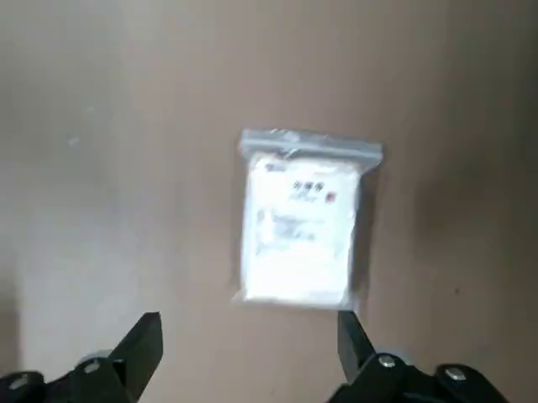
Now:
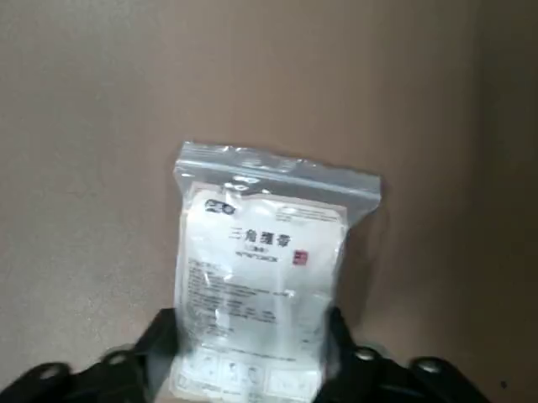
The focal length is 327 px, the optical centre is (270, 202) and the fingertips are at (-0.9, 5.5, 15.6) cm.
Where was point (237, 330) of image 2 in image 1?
[290, 248]
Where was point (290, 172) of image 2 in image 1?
[319, 143]
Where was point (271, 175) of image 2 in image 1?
[307, 145]
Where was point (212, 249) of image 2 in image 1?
[271, 196]
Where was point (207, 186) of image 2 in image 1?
[265, 155]
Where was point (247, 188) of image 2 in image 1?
[292, 154]
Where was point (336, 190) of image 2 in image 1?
[352, 153]
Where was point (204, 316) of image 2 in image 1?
[268, 241]
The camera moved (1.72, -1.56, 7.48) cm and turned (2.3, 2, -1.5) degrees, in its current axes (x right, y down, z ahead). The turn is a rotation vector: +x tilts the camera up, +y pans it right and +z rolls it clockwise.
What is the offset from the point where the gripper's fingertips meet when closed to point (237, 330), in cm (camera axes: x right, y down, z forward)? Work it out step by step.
In image 1: (290, 248)
Lens distortion: small
With the camera's turn undone = (290, 248) rotated by (-2.3, -2, 1.5) degrees = (277, 262)
Parallax in y = 262 − 330 = -68 px
Pixels from centre = 262 − 202 = 60 px
Depth = (focal length × move down − pixels from centre × move ahead) ÷ parallax = (327 × (-1.56) − 60 × 7.48) ÷ (-68) = (-510.12 − 448.8) ÷ (-68) = -958.92 ÷ (-68) = 14.1 cm
Right of the camera = (x − centre x) × depth ÷ focal length = (237 − 270) × 14.1 ÷ 327 = -1.4 cm
Down from the camera = (y − centre y) × depth ÷ focal length = (330 − 202) × 14.1 ÷ 327 = 5.5 cm
Offset = (right, down, depth) − fingertips = (-1.4, 5.5, 14.1) − (-0.9, 5.5, 15.6) = (-0.5, 0.0, -1.5) cm
Would closing now pinch that exact spot? yes
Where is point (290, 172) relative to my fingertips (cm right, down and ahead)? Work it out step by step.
In image 1: (319, 143)
Lens distortion: small
With the camera's turn undone = (319, 143) rotated by (-2.3, -2, 1.5) degrees = (308, 158)
Parallax in x = 308 − 290 = 18 px
Pixels from centre = 308 − 270 = 38 px
Depth = (focal length × move right − pixels from centre × move ahead) ÷ parallax = (327 × 1.72 − 38 × 7.48) ÷ 18 = (562.44 − 284.24) ÷ 18 = 278.2 ÷ 18 = 15.5 cm
Right of the camera = (x − centre x) × depth ÷ focal length = (290 − 270) × 15.5 ÷ 327 = 0.9 cm
Down from the camera = (y − centre y) × depth ÷ focal length = (172 − 202) × 15.5 ÷ 327 = -1.4 cm
Offset = (right, down, depth) − fingertips = (0.9, -1.4, 15.5) − (-0.9, 5.5, 15.6) = (1.8, -6.9, -0.1) cm
Would closing now pinch that exact spot? no
